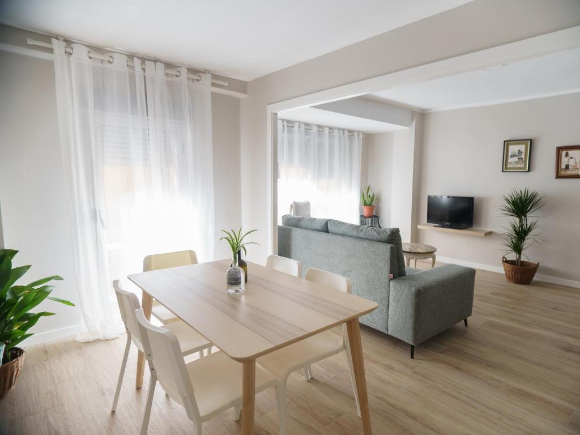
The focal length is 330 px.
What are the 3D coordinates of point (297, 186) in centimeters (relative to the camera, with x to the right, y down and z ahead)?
(12, -54, 566)

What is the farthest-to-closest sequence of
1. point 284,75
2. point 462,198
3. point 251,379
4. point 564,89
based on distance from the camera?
1. point 462,198
2. point 564,89
3. point 284,75
4. point 251,379

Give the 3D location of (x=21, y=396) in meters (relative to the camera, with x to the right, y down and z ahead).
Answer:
(-1.72, 1.15, 2.09)

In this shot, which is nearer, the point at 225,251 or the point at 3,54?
the point at 3,54

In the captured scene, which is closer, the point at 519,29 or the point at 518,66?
the point at 519,29

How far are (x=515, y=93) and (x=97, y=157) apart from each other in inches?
201

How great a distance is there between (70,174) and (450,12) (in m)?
3.01

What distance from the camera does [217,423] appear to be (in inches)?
73.3

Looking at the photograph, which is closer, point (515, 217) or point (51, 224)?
point (51, 224)

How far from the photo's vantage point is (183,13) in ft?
7.23

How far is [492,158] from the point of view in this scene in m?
4.97

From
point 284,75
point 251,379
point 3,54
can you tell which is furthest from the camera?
point 284,75

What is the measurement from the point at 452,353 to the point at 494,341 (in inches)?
20.0

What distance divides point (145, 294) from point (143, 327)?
81 cm

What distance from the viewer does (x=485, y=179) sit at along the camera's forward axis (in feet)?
16.6

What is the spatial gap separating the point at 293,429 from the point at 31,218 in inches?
101

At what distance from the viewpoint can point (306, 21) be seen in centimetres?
231

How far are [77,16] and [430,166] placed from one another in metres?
5.26

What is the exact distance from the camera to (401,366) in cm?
244

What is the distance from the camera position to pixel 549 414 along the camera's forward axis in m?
1.93

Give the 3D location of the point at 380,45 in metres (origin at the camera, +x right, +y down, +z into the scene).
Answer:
(0.69, -1.30, 2.46)

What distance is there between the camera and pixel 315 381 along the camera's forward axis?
7.41 ft

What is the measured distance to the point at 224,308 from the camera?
5.19ft
